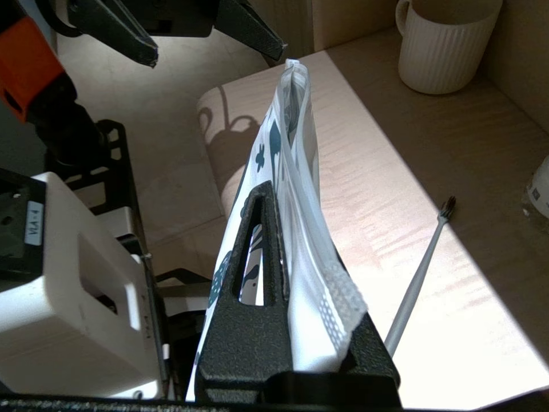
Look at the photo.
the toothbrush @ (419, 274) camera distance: 34.7 cm
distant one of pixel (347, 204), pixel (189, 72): Pixel (189, 72)
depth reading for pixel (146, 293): 48.3 cm
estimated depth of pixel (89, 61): 202.2 cm
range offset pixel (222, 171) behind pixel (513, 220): 8.8 cm
